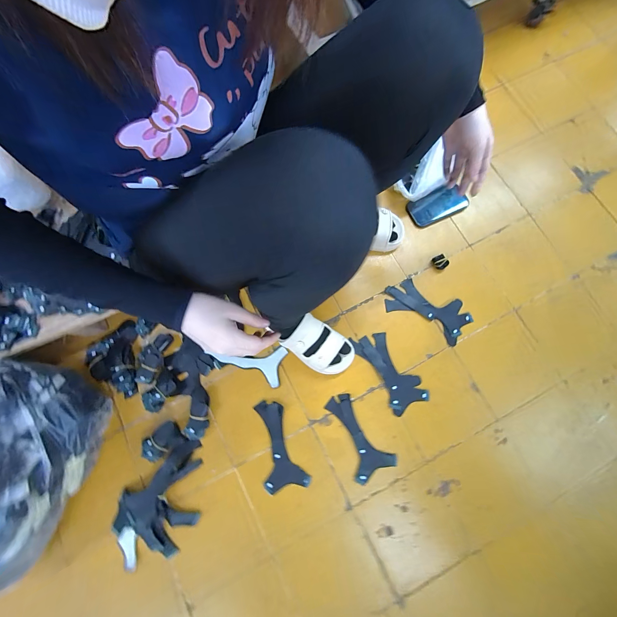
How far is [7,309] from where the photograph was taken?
0.53 metres

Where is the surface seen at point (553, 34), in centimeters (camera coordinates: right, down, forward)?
(75.9, -84.8, 80.6)

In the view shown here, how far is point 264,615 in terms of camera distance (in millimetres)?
551

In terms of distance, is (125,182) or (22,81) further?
(125,182)

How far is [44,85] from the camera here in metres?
0.14

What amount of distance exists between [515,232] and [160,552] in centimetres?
114.0

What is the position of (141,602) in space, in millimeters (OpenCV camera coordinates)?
(-350, 616, 544)

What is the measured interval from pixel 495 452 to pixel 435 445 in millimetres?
140

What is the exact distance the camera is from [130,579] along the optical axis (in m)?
0.55

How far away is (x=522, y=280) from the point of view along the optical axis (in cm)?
67.7

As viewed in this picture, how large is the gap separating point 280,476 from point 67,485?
0.43m

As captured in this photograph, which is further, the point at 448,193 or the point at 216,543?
the point at 448,193

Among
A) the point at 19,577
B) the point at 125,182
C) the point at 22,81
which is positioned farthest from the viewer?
the point at 19,577

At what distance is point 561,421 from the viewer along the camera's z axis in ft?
2.02

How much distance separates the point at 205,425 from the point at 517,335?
785 mm

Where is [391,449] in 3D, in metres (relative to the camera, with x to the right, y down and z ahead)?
(0.191, 0.326, 0.600)

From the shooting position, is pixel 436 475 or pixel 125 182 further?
pixel 436 475

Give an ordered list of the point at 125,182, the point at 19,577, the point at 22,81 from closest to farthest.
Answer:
the point at 22,81, the point at 125,182, the point at 19,577

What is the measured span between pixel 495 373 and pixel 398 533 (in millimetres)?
427

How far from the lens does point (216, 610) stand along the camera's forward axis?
551 mm

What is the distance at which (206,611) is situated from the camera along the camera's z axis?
54.9 cm

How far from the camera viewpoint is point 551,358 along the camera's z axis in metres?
0.63

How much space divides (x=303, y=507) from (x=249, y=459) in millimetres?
160
